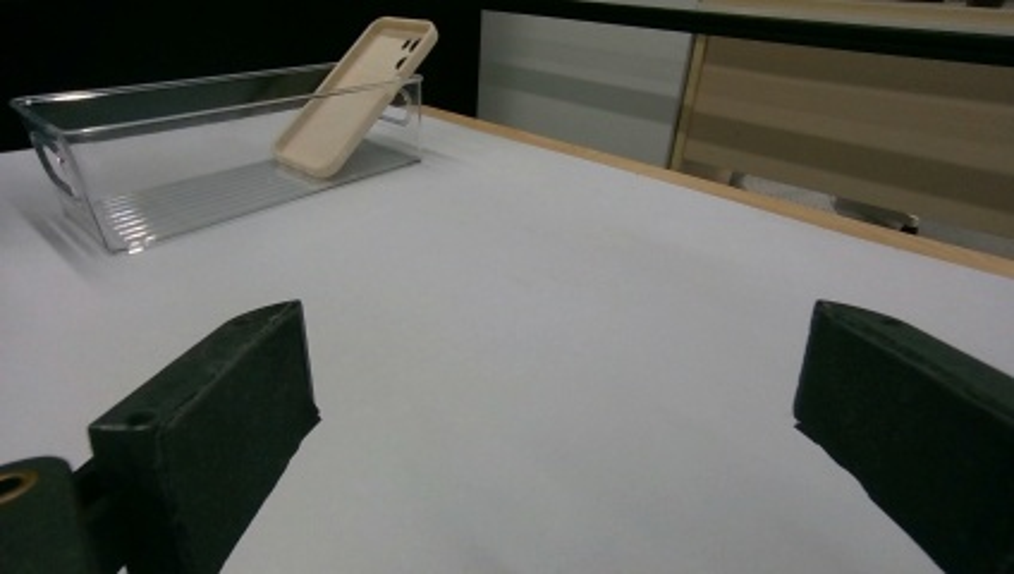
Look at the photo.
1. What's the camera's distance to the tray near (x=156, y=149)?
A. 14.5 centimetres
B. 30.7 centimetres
B
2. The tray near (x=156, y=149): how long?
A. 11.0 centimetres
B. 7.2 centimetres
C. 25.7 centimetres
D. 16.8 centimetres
C
